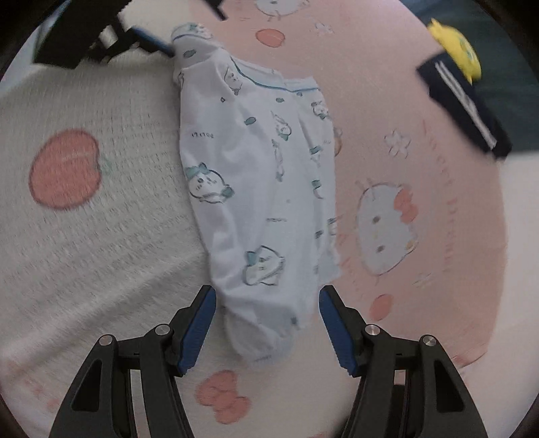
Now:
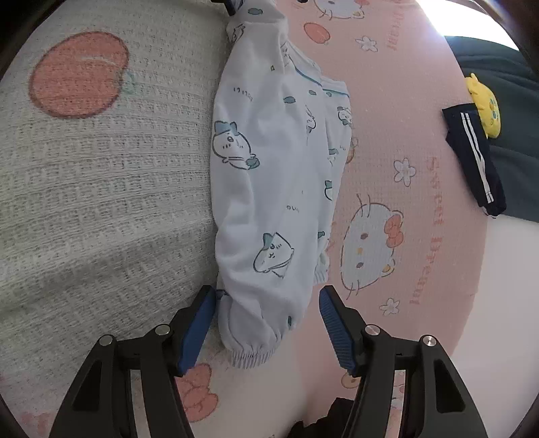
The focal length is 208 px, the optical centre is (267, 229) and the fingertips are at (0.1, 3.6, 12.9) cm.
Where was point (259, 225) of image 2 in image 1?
[243, 245]
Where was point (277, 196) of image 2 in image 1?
[254, 215]
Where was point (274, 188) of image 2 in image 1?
[249, 207]
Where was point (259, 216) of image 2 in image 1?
[242, 237]
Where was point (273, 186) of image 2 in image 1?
[248, 206]
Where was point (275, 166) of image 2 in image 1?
[248, 189]
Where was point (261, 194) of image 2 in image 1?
[240, 218]
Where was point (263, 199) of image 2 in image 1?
[243, 221]
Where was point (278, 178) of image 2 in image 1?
[250, 197]
